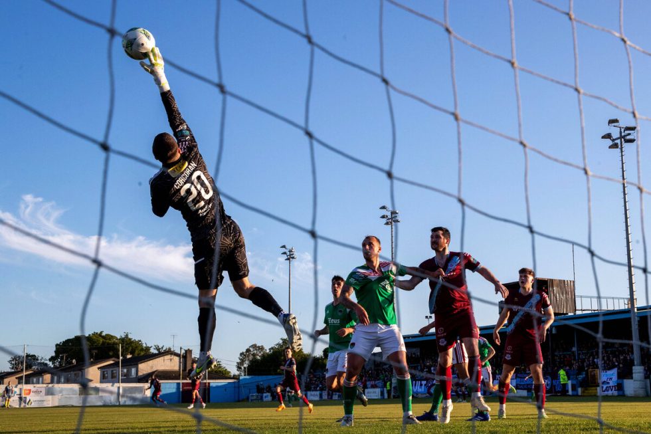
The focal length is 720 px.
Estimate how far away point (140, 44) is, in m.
5.137
